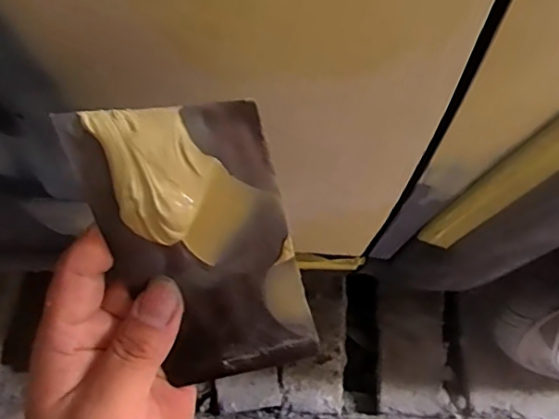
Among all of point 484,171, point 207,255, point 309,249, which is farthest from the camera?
point 309,249

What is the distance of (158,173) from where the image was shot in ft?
0.672

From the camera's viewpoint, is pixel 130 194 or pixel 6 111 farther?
pixel 6 111

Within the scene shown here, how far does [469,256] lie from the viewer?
0.431 m

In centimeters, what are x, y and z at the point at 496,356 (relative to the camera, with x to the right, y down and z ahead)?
(35.8, 24.3, 89.4)

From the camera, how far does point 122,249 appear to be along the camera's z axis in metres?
0.232

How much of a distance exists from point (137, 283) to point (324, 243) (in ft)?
0.838

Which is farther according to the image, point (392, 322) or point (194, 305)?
point (392, 322)

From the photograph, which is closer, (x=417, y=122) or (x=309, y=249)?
(x=417, y=122)

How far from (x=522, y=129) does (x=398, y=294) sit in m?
0.713

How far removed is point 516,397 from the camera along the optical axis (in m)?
0.882

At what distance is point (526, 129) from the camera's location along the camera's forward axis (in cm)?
29.8

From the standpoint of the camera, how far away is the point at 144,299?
0.762ft

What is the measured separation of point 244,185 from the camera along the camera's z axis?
0.724ft

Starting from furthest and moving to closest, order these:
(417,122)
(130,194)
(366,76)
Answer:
(417,122), (366,76), (130,194)

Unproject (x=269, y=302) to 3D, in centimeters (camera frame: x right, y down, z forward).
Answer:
(-0.4, 4.2, 24.5)

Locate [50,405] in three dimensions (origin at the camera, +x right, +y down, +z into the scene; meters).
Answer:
(-0.089, 0.076, 0.215)

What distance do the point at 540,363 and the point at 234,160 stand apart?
0.619 metres

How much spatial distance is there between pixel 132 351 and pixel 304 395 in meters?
0.719

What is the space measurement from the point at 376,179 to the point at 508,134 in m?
0.084

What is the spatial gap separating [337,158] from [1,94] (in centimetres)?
18.0

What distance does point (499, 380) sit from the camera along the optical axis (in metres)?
0.886

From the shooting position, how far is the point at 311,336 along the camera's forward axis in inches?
10.06
